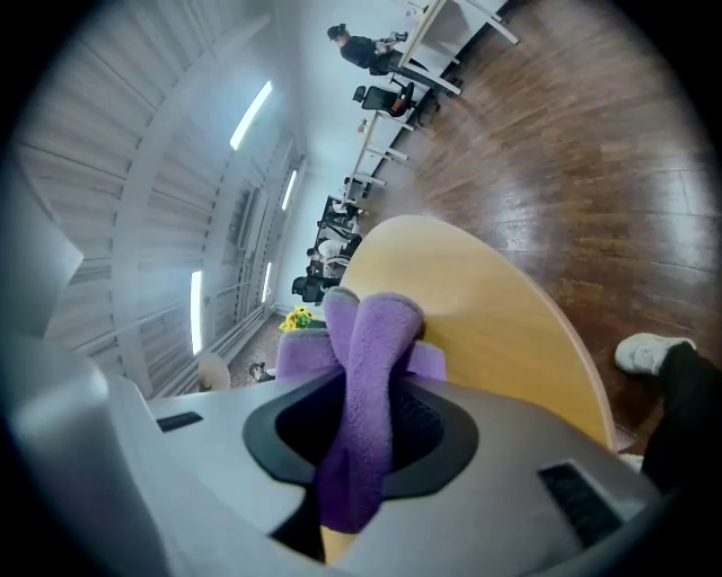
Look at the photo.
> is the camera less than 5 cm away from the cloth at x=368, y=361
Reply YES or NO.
NO.
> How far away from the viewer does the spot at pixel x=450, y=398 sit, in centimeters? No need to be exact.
Roughly 6 cm.
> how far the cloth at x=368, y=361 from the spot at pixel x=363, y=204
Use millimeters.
Roughly 4740 mm.
